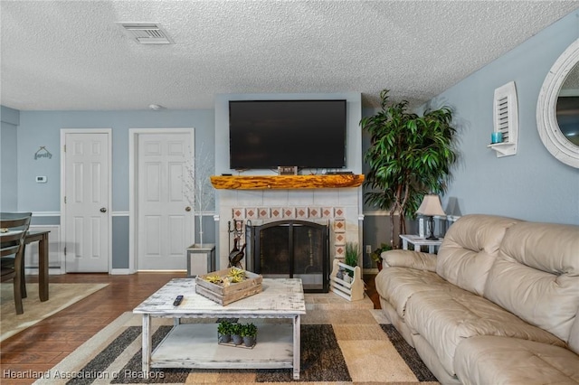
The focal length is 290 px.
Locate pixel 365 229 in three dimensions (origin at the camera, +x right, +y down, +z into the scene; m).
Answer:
(1.11, 0.54, 4.29)

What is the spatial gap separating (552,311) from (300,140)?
8.66 feet

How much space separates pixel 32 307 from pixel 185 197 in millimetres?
2053

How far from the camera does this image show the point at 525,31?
7.02 feet

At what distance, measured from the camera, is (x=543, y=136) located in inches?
81.4

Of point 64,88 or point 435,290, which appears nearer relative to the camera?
point 435,290

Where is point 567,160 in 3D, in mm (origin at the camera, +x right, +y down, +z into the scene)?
(1797, -208, 1889)

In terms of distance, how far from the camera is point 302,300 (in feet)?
6.38

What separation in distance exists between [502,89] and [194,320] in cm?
336

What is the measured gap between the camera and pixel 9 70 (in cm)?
284

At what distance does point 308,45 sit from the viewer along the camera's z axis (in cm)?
237

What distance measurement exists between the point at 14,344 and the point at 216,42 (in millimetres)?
2797

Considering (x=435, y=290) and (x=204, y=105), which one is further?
(x=204, y=105)

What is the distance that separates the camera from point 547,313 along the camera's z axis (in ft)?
4.92

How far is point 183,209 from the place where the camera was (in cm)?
434

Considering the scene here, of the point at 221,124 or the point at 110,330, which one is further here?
the point at 221,124

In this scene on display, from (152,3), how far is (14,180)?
411cm

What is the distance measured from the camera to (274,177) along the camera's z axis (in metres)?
3.36

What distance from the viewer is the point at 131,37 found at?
7.27 ft

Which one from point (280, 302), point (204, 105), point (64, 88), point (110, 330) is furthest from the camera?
point (204, 105)

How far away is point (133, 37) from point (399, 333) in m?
3.09

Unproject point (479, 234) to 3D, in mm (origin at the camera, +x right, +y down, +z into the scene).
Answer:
(1432, 316, 2197)

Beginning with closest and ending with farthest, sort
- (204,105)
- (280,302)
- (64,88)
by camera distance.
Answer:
(280,302) → (64,88) → (204,105)
